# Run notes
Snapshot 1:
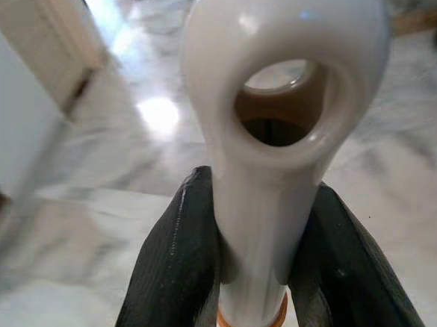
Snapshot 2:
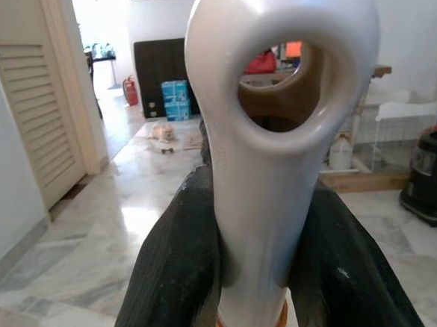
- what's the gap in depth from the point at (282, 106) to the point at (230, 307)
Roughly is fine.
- 22 millimeters
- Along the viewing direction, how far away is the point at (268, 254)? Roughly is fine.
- 67 millimeters
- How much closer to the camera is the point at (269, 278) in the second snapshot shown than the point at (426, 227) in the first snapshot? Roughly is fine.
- 758 millimeters
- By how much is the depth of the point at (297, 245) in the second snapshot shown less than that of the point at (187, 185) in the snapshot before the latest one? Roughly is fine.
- 22 millimeters
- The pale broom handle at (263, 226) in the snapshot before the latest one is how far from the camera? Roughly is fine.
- 61 millimeters
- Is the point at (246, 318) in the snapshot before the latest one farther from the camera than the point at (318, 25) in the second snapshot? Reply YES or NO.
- YES
